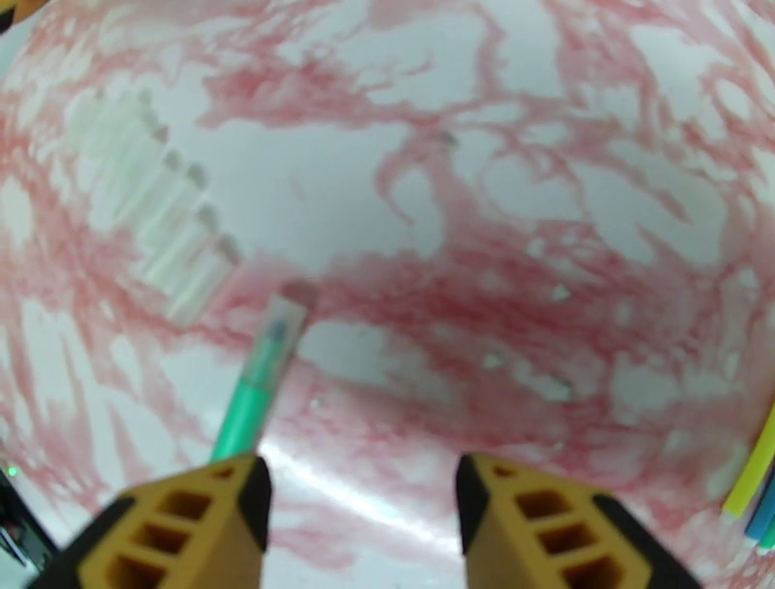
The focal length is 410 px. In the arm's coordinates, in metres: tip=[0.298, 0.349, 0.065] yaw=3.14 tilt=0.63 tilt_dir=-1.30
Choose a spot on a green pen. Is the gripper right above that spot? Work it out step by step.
Green pen: pixel (247, 406)
Spot straight below the gripper: (403, 427)
Offset right in the image ≈ -0.058 m
Offset up in the image ≈ 0.007 m
Image right, in the arm's axes = (cos(yaw), sin(yaw)) = (cos(3.14), sin(3.14)) = (-1.000, 0.002)
Image up, in the arm's axes = (-sin(yaw), cos(yaw)) = (-0.002, -1.000)
Move = offset right * image right + offset up * image up = -0.058 * (-1.000, 0.002) + 0.007 * (-0.002, -1.000) = (0.058, -0.007) m
Goal = tip + move = (0.298, 0.349) + (0.058, -0.007) = (0.356, 0.342) m
Length of the move = sqrt(0.058^2 + (-0.007)^2) = 0.058 m
Lined up (within 0.02 m)? 0.058 >= 0.02, so no
